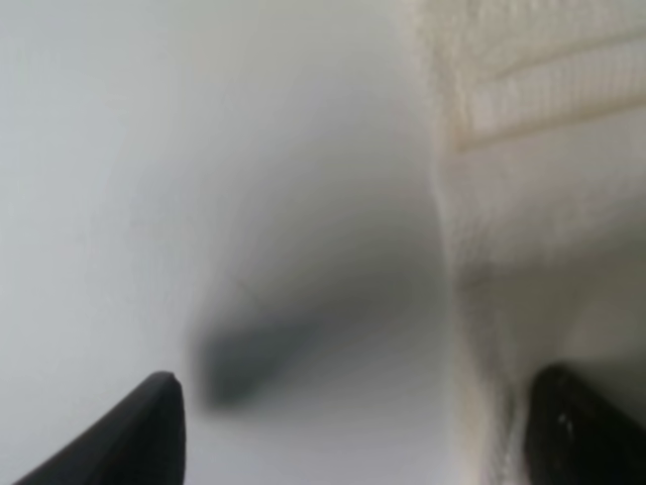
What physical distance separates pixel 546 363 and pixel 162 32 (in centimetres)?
8.6

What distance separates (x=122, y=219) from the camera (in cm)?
10.9

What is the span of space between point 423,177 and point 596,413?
44 mm

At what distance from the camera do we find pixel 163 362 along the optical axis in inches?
4.73

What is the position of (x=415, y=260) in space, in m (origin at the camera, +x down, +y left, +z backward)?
(0.004, -0.016, -0.106)

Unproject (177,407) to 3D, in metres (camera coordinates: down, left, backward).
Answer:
(0.029, 0.025, -0.106)

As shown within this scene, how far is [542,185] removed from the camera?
0.331ft

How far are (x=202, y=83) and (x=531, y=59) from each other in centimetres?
5.2

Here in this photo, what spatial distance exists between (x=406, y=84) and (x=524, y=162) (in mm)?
23

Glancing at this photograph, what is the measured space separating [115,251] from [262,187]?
3.0cm

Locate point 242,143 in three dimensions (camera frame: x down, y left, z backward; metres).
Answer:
(-0.016, 0.013, -0.101)

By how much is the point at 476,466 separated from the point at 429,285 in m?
0.039

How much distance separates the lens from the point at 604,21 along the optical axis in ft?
0.303

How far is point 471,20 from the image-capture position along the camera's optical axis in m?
0.094

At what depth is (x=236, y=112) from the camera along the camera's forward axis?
9.9 centimetres

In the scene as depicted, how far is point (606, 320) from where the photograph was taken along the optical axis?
4.20 inches

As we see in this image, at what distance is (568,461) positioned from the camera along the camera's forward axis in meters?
0.096

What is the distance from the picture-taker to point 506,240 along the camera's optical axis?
4.12 inches
